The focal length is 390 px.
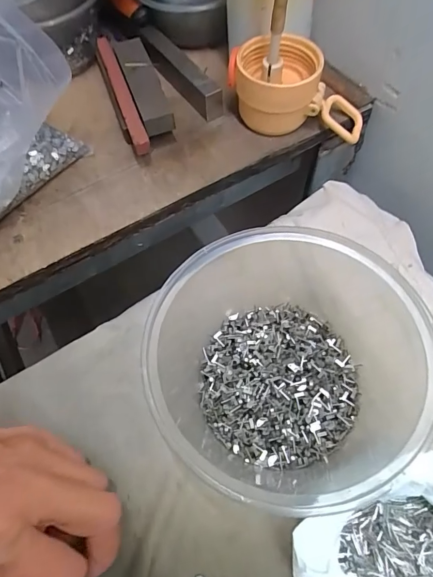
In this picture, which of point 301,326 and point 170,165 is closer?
point 301,326

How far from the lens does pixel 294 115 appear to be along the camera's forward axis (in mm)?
301

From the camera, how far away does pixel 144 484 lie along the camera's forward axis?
22.4 centimetres

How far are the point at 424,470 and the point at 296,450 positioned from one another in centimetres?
6.7

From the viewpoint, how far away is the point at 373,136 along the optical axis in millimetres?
343

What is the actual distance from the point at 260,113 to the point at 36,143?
0.17 m

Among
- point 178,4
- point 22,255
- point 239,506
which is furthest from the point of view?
point 178,4

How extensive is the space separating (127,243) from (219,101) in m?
0.15

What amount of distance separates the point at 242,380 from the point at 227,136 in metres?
0.20

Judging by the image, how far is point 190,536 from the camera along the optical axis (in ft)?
0.69

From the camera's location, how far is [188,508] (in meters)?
0.22

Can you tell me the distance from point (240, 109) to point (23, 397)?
0.27 metres

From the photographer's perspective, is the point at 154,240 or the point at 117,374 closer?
the point at 117,374

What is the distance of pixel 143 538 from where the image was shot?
21.1 cm

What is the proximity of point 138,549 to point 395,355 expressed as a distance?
0.577 feet

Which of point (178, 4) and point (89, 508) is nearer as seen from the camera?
point (89, 508)

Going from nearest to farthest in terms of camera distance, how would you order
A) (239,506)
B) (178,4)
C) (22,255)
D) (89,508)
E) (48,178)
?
(89,508) < (239,506) < (22,255) < (48,178) < (178,4)

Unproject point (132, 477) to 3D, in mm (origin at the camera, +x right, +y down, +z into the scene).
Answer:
(-49, 111, 226)

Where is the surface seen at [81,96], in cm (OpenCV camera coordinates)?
(-13.1, -18.6, 37.3)

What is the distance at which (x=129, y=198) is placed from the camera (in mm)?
293

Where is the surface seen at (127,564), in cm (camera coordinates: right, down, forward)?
(-4.8, 14.8, 20.7)

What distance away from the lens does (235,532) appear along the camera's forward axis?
211mm

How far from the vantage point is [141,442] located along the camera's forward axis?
9.20 inches
